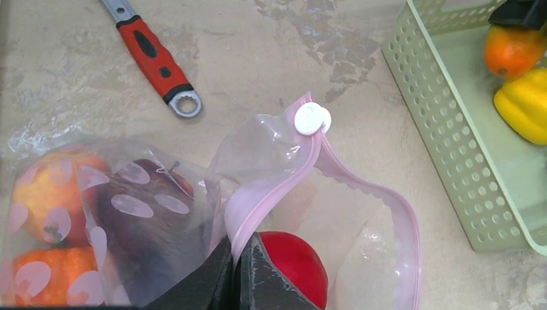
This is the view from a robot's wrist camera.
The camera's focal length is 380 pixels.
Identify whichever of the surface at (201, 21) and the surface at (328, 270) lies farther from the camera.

the surface at (201, 21)

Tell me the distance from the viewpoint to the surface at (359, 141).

429 millimetres

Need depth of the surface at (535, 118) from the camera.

433 millimetres

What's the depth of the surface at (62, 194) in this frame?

274 millimetres

